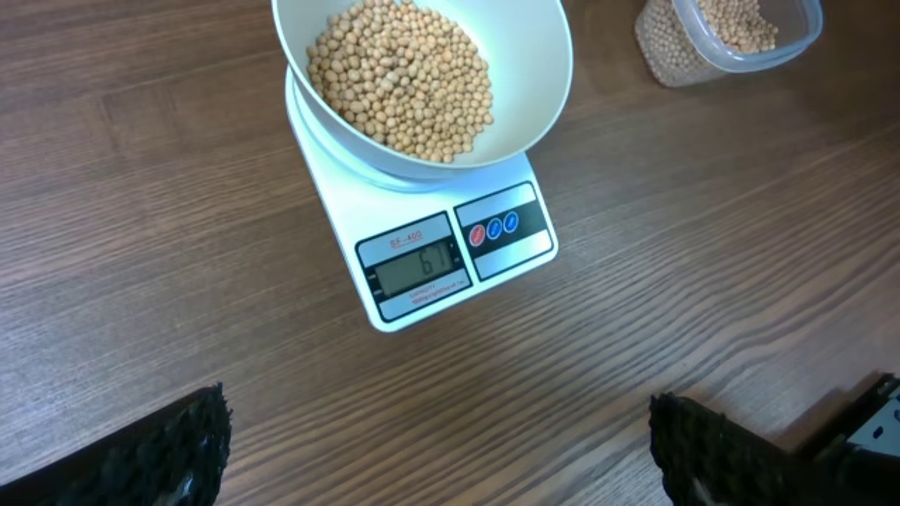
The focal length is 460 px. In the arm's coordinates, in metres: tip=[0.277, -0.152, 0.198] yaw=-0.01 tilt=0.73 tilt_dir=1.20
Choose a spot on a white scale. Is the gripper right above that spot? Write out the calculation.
White scale: at (439, 239)
Going straight down, the gripper lands at: (350, 373)
Gap right in the picture ≈ 0.052 m
Gap up in the picture ≈ 0.089 m
Picture right, in the arm's axes = (cos(yaw), sin(yaw)) = (cos(-0.01), sin(-0.01)) = (1.000, -0.010)
Picture up, in the arm's axes = (-sin(yaw), cos(yaw)) = (0.010, 1.000)
Move = gap right × picture right + gap up × picture up = 0.052 × (1.000, -0.010) + 0.089 × (0.010, 1.000) = (0.053, 0.088) m
New position = tip + move = (0.277, -0.152) + (0.053, 0.088) = (0.330, -0.064) m
Distance to move = √(0.053² + 0.088²) = 0.103 m
Lined up (within 0.02 m)? 0.103 ≥ 0.02, so no
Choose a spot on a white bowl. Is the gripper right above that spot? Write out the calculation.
White bowl: at (516, 28)
Going straight down, the gripper lands at: (350, 373)
Gap right in the picture ≈ 0.088 m
Gap up in the picture ≈ 0.222 m
Picture right, in the arm's axes = (cos(yaw), sin(yaw)) = (cos(-0.01), sin(-0.01)) = (1.000, -0.010)
Picture up, in the arm's axes = (-sin(yaw), cos(yaw)) = (0.010, 1.000)
Move = gap right × picture right + gap up × picture up = 0.088 × (1.000, -0.010) + 0.222 × (0.010, 1.000) = (0.090, 0.221) m
New position = tip + move = (0.277, -0.152) + (0.090, 0.221) = (0.367, 0.069) m
Distance to move = √(0.090² + 0.221²) = 0.239 m
Lined up (within 0.02 m)? 0.239 ≥ 0.02, so no
